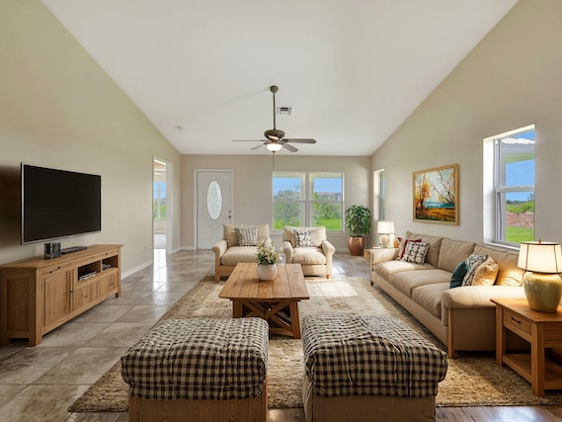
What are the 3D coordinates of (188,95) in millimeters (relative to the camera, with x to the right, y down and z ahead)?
(-1538, -1910, 5165)

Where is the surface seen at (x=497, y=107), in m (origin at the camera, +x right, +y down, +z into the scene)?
(2.34, -1.12, 3.44)

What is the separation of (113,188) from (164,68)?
197 cm

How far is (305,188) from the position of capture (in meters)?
8.21

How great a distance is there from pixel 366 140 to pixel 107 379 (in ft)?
21.0

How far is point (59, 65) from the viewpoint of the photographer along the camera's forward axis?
365 centimetres

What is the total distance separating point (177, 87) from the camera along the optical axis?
4929 mm

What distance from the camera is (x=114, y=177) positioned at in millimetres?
4891

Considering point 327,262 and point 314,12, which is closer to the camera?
point 314,12

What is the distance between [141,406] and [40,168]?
107 inches

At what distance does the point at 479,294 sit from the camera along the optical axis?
2.68 metres

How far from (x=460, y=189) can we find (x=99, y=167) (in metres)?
5.07

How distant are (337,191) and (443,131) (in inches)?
152

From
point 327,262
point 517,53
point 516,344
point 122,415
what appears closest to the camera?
point 122,415

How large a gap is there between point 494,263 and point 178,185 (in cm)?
688

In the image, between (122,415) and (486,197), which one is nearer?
(122,415)

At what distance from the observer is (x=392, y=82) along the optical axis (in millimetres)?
4681

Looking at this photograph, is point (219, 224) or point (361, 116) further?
point (219, 224)

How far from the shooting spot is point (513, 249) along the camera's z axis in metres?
3.37

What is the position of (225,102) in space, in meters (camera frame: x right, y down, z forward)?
(-0.95, -1.87, 5.37)

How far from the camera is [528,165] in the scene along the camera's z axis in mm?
3287

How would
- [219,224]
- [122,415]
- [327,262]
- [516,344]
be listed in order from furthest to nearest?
[219,224], [327,262], [516,344], [122,415]

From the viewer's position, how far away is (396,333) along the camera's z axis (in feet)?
6.41
